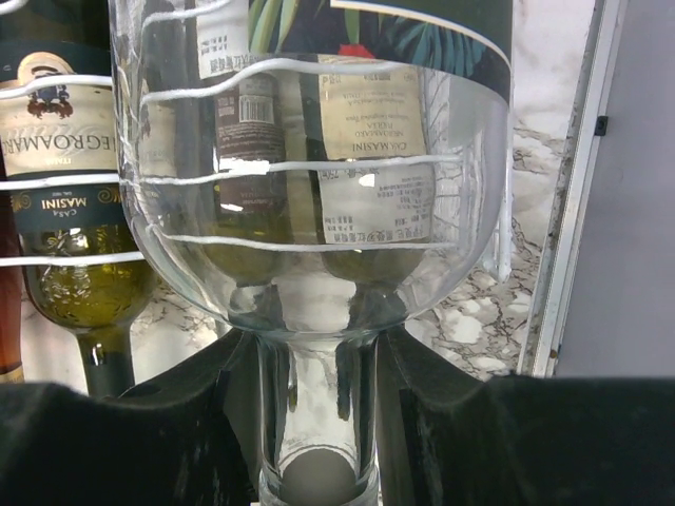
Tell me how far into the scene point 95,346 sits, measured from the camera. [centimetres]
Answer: 26 cm
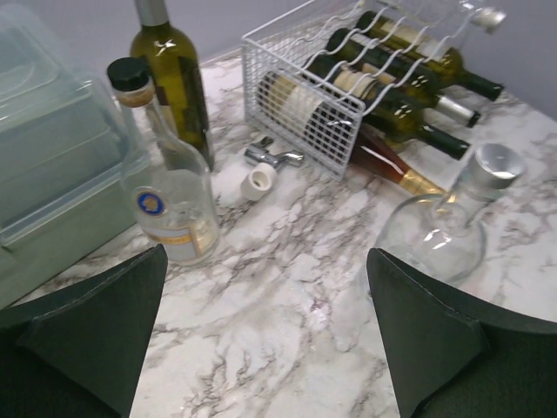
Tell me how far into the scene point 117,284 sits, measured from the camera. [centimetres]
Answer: 11 cm
